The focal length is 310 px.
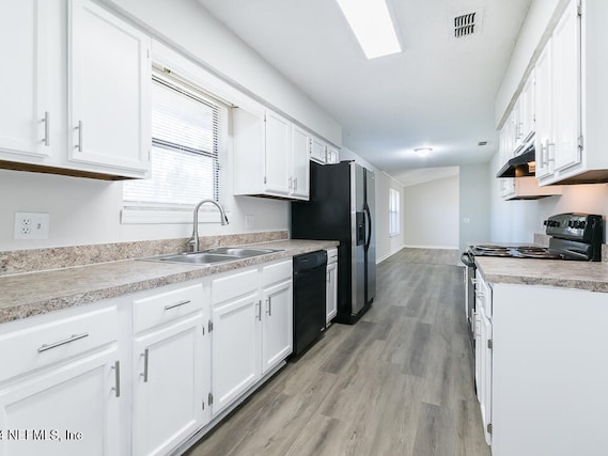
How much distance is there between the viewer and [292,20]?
7.39 feet

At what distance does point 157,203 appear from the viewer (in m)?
2.14

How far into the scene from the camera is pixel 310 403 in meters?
1.97

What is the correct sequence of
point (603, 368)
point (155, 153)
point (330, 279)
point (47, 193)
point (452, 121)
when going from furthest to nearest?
point (452, 121) > point (330, 279) > point (155, 153) > point (47, 193) > point (603, 368)

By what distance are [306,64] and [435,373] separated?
2847mm

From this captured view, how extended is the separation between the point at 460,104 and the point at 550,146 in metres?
2.48

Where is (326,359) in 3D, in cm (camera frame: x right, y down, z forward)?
(19, 110, 261)

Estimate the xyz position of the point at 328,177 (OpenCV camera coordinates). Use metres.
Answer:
(0.28, -0.57, 3.52)

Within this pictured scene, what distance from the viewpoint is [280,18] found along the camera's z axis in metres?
2.23

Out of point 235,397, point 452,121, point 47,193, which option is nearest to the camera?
point 47,193

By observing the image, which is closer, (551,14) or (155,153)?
(551,14)

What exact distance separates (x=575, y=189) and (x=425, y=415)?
1893 mm

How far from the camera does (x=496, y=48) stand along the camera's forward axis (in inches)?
101

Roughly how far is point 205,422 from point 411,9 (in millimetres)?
2822

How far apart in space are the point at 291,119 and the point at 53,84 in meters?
2.27

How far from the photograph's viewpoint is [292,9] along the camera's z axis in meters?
2.12

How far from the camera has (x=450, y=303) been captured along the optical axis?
4.21 metres

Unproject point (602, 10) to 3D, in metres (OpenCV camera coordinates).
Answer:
(1.18, -0.86, 1.22)

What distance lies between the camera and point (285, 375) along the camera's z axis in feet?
7.68

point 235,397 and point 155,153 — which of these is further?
point 155,153

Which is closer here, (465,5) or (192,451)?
(192,451)

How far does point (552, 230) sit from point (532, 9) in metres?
1.49

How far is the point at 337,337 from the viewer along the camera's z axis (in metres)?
3.09
